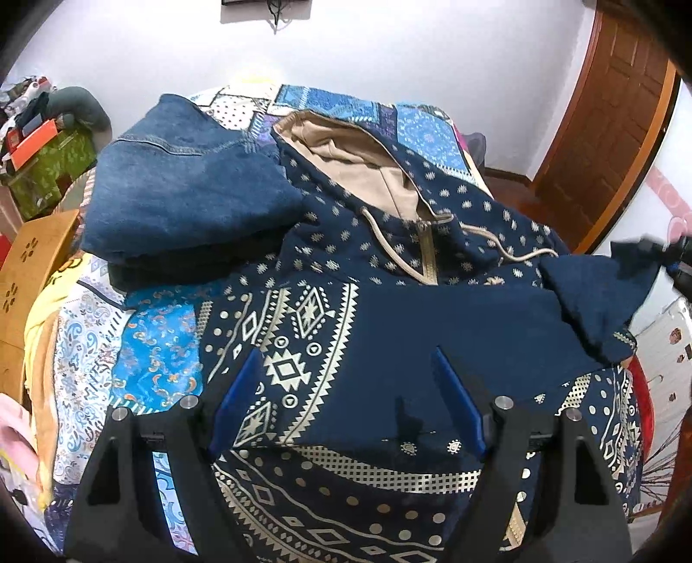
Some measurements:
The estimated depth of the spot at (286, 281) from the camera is 25.6 cm.
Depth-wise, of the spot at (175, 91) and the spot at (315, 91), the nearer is the spot at (315, 91).
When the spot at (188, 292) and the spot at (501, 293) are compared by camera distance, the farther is the spot at (188, 292).
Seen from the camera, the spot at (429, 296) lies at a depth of 23.5 cm.
